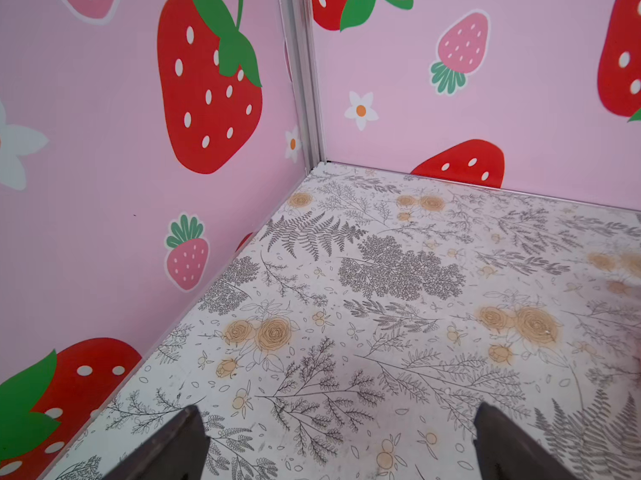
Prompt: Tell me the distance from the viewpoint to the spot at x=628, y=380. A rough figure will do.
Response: Looks like 0.22 m.

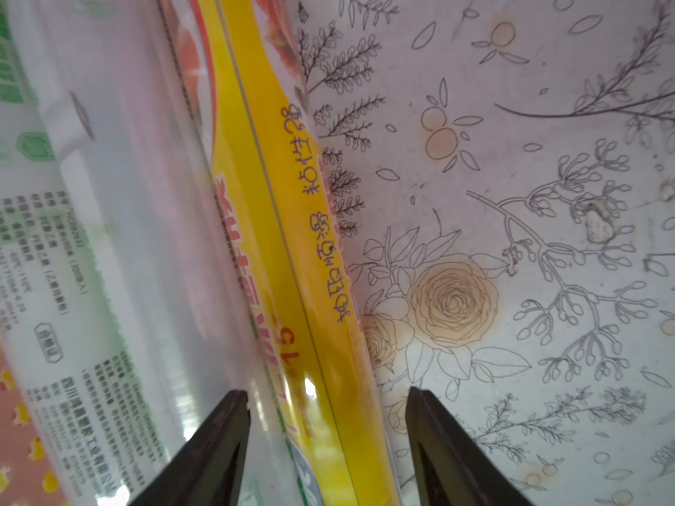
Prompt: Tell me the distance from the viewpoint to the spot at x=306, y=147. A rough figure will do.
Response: Looks like 0.09 m.

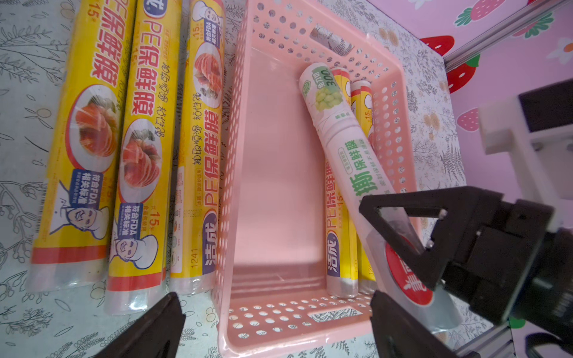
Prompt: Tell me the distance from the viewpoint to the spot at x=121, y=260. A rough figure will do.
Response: Looks like 0.15 m.

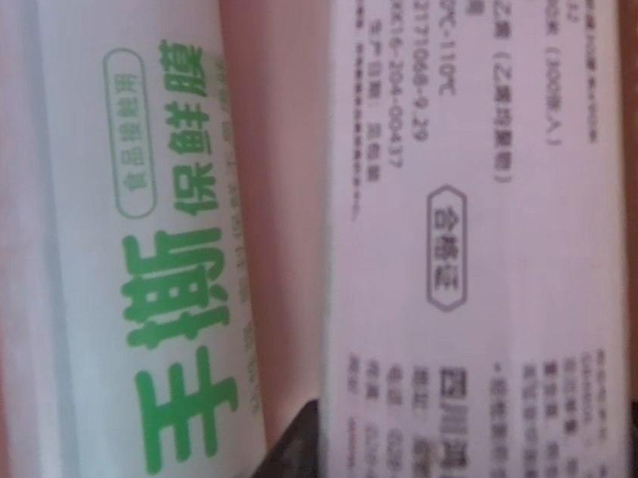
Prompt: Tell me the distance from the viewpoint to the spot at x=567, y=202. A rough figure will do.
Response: Looks like 0.07 m.

